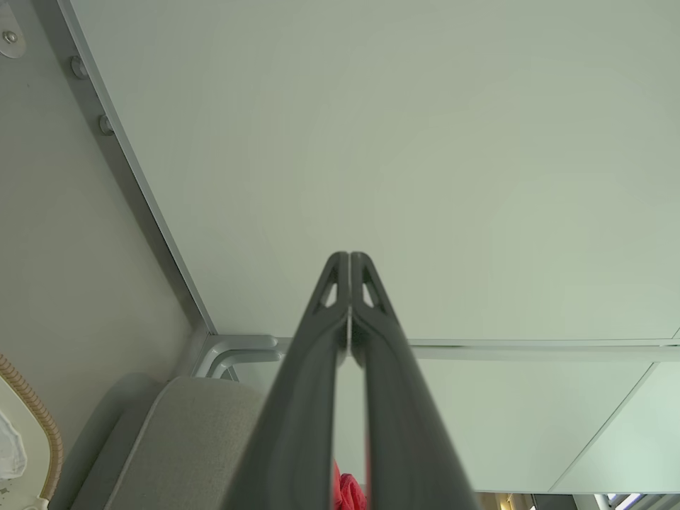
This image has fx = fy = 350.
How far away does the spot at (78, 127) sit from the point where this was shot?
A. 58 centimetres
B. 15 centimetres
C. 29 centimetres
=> A
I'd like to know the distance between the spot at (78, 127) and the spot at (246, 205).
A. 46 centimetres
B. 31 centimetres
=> B
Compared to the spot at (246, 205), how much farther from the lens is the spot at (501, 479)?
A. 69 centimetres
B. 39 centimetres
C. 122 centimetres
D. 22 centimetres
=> A
